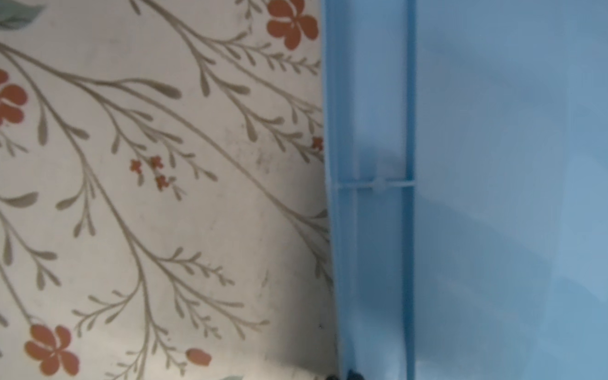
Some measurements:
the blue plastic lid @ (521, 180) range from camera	8.5 centimetres
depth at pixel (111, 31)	10.2 centimetres
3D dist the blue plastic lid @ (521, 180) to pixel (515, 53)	3.4 centimetres
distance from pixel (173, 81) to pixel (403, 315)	9.7 centimetres
